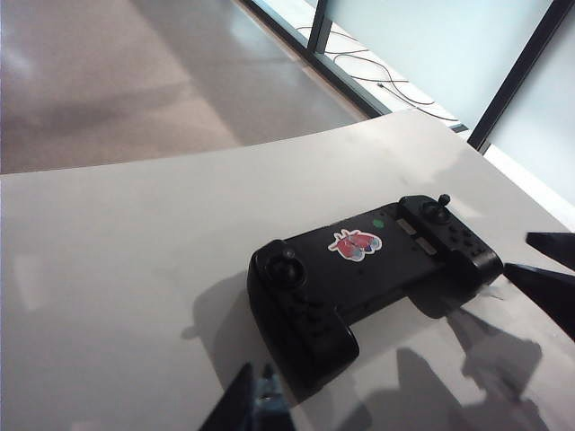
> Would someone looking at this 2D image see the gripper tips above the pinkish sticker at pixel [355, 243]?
No.
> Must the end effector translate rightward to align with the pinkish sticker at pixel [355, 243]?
Yes.
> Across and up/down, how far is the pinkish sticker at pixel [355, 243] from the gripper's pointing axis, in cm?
5.8 centimetres to the right, 10.9 centimetres down.
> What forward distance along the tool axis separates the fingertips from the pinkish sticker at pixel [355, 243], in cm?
Approximately 22.8 centimetres.
